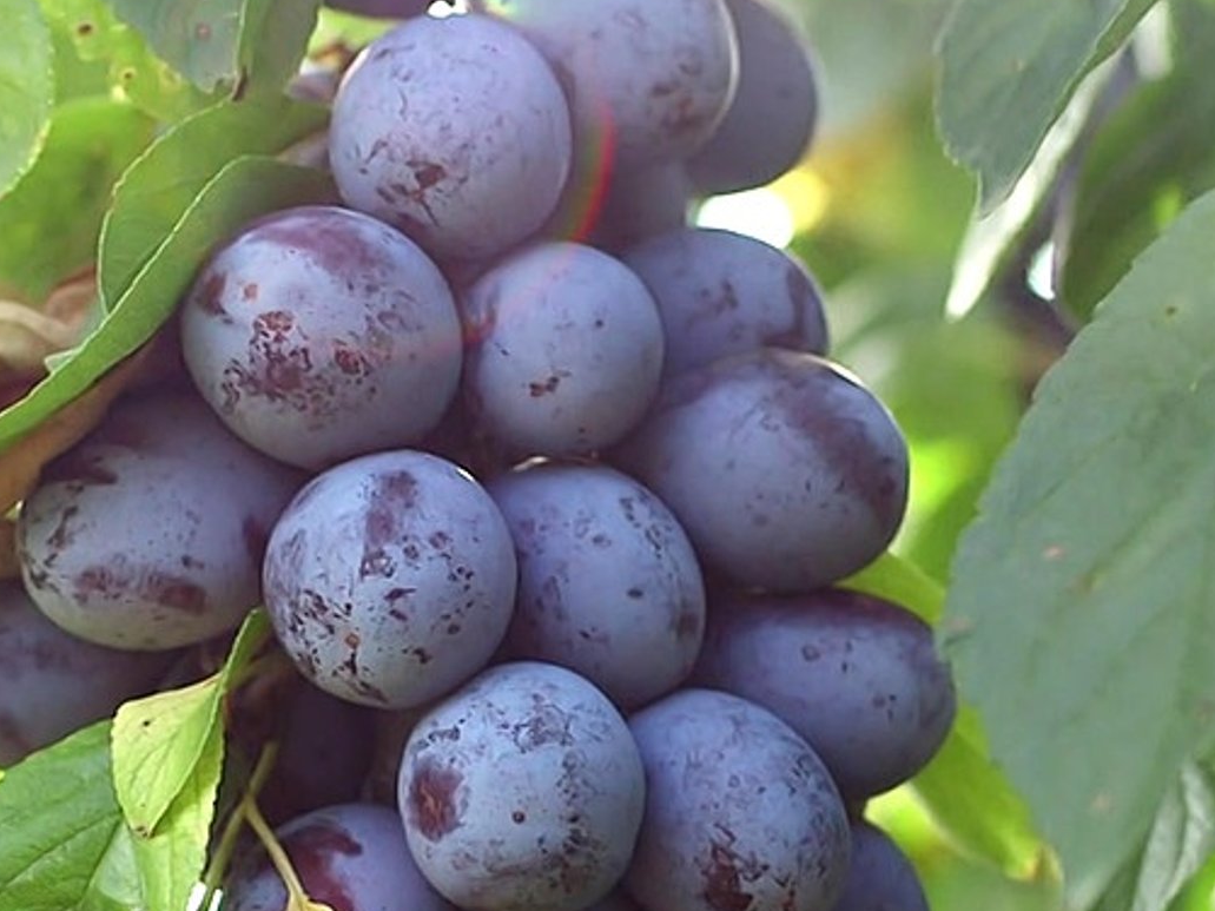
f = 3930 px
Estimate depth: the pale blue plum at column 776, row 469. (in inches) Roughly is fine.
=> 19
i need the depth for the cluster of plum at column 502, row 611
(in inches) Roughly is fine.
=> 19
